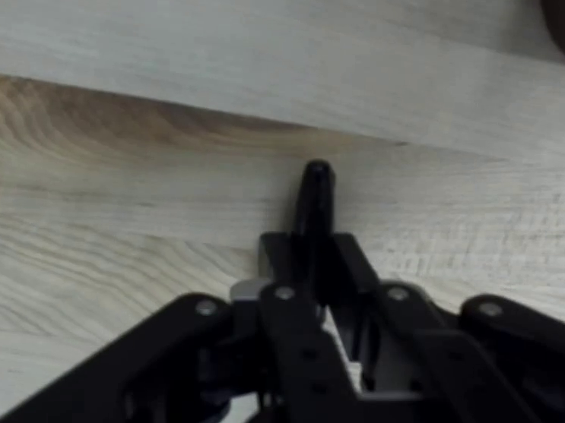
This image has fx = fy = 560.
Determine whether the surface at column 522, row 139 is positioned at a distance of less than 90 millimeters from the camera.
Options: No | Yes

No

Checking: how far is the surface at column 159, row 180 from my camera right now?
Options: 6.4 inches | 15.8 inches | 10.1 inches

6.4 inches

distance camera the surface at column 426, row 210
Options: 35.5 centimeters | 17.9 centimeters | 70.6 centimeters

17.9 centimeters

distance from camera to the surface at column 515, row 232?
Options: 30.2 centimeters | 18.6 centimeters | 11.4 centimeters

18.6 centimeters

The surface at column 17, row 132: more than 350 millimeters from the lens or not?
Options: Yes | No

No

